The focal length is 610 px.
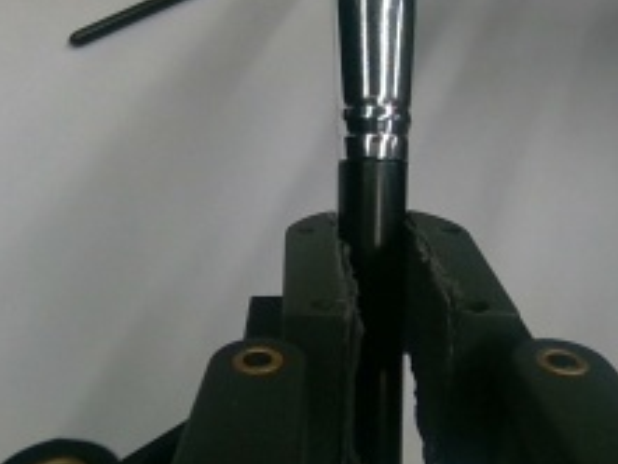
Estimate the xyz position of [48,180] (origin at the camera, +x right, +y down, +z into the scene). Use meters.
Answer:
(-0.093, -0.019, 0.218)

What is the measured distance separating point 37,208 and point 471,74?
18.5cm

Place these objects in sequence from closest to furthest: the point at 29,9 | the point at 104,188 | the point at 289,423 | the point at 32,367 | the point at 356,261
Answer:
the point at 289,423 < the point at 356,261 < the point at 32,367 < the point at 104,188 < the point at 29,9

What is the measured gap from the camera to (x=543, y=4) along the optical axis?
0.29 meters

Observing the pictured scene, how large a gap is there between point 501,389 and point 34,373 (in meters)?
0.16

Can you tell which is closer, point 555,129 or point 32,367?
point 32,367

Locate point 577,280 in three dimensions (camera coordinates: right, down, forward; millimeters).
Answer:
(101, 18, 225)

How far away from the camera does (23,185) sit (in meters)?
0.22

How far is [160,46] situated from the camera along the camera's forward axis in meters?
0.25

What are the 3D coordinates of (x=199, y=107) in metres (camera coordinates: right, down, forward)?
(-0.043, -0.049, 0.240)

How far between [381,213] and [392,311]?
14mm

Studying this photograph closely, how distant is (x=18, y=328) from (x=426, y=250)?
15.6 centimetres

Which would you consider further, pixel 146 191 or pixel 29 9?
pixel 29 9

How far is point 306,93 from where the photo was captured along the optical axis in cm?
25.0

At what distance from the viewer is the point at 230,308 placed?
0.20 m

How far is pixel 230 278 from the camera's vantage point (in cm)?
21.0

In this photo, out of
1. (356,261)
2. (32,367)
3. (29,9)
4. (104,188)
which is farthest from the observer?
(29,9)

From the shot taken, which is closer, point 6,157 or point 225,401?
point 225,401

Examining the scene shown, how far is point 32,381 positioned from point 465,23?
23.2 cm

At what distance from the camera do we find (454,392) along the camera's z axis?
7.3 centimetres

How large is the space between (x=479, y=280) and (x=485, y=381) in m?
0.01

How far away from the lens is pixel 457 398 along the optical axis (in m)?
0.07

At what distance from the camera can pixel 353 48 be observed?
86 millimetres
